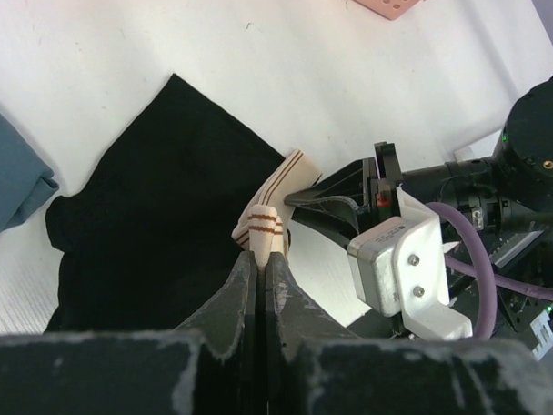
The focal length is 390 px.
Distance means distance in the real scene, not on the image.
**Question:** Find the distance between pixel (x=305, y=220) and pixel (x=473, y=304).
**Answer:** 24.5 cm

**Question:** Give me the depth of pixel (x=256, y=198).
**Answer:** 35.0 cm

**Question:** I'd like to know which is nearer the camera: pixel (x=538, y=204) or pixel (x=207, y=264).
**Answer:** Pixel (x=538, y=204)

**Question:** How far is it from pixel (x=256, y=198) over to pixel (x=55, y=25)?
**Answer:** 21.6 cm

